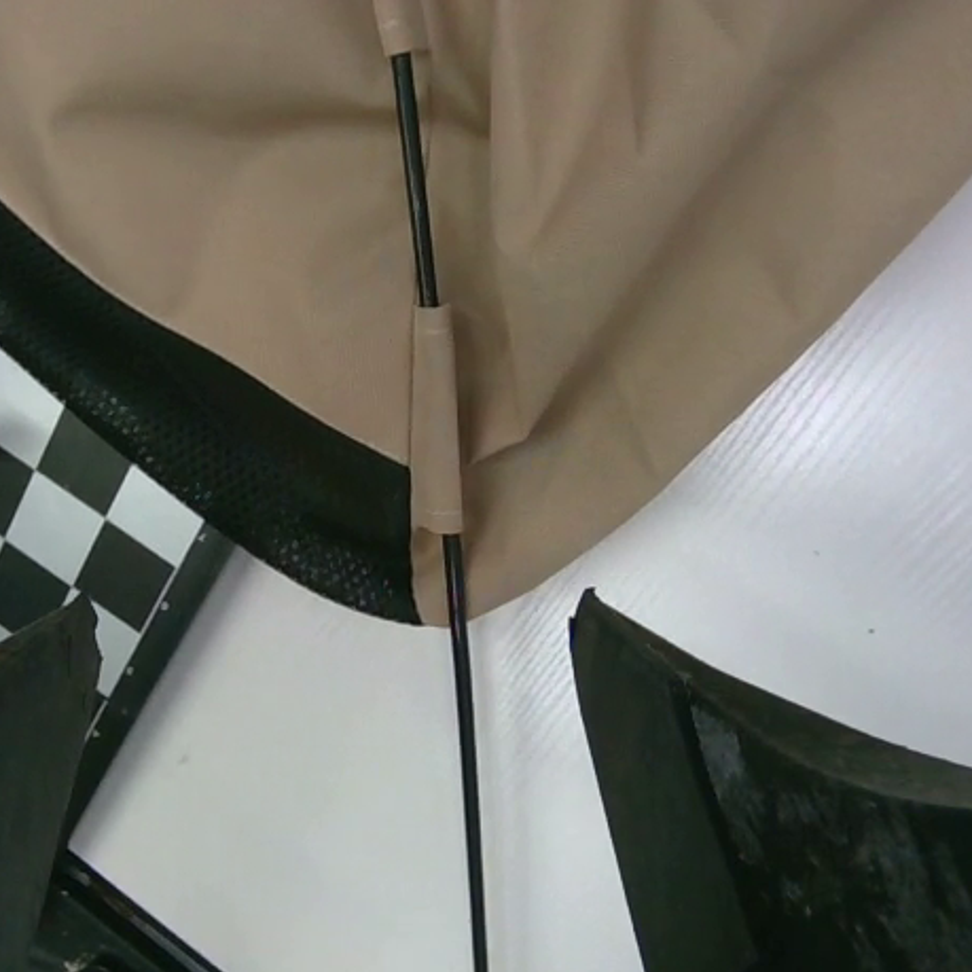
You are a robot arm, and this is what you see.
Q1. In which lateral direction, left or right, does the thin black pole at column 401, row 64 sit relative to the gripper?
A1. Horizontally, the thin black pole at column 401, row 64 is offset from the gripper to the right.

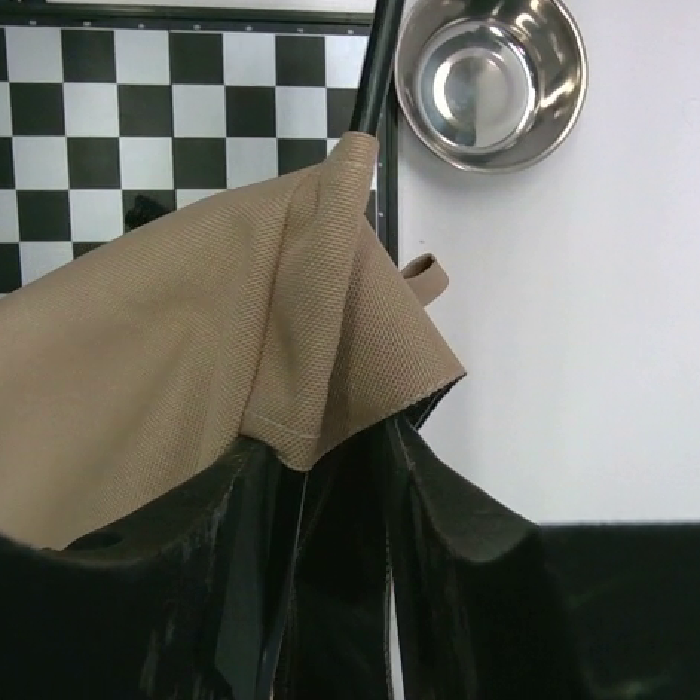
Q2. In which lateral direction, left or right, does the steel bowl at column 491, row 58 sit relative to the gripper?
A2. Horizontally, the steel bowl at column 491, row 58 is offset from the gripper to the right.

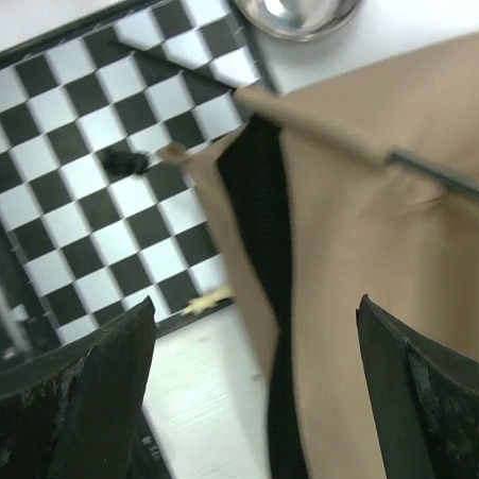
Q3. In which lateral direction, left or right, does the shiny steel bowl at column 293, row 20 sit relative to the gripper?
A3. Horizontally, the shiny steel bowl at column 293, row 20 is offset from the gripper to the right.

